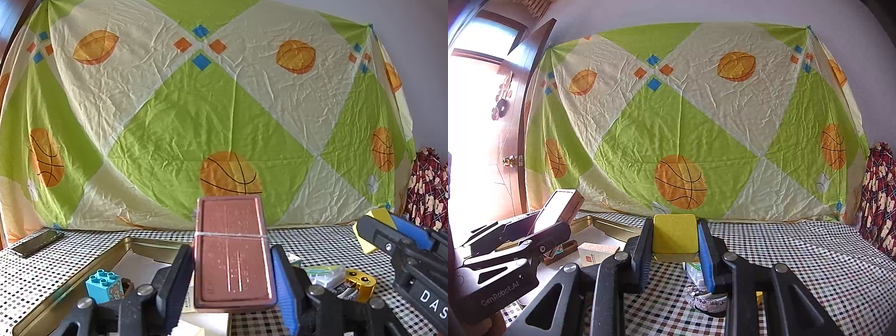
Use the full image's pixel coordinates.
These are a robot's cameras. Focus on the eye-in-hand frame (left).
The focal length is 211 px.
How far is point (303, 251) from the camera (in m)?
0.436
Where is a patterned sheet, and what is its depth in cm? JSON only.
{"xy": [203, 117], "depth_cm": 46.5}
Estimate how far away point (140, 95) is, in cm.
42.3
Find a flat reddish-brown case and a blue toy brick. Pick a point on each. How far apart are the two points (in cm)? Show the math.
Flat reddish-brown case: at (232, 251), depth ≈ 11.3 cm
Blue toy brick: at (104, 285), depth ≈ 18.0 cm
Gap in the image plane ≈ 15.0 cm
Depth gap = 18.0 - 11.3 = 6.7 cm
Straight-line distance = √(gap in the image plane² + depth gap²) = √(15.0² + 6.7²) = 16.4 cm
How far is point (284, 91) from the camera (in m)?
0.494
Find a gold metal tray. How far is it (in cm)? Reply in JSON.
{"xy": [65, 295], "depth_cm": 17.3}
